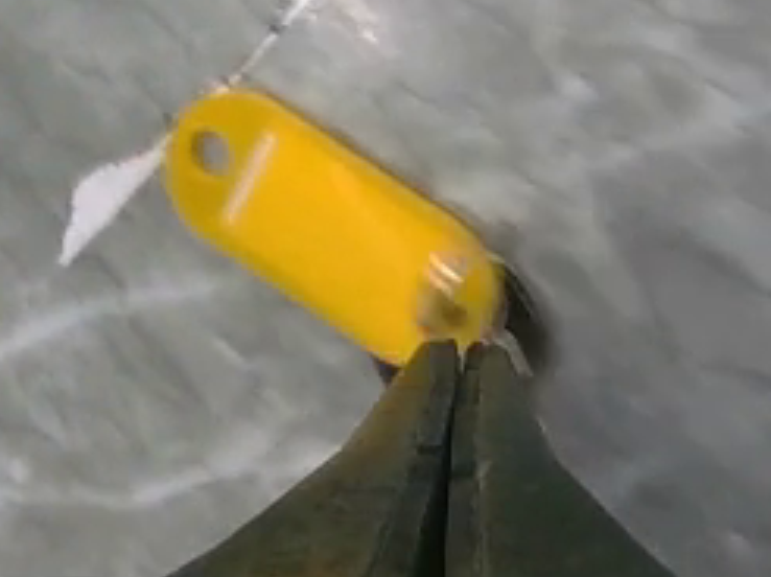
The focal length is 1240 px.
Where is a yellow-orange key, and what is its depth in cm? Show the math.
Location: (280, 195)
Edge pixels: (177, 126), (487, 335)
Span in the image = √((487 − 177)² + (335 − 126)²) = 374 px
Real span ≈ 4.9 cm
Depth = focal length × real span ÷ span in the image = 1240 × 4.9 ÷ 374 = 16.2 cm
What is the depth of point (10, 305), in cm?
17.9
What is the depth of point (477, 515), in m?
0.092
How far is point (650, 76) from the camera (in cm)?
15.3
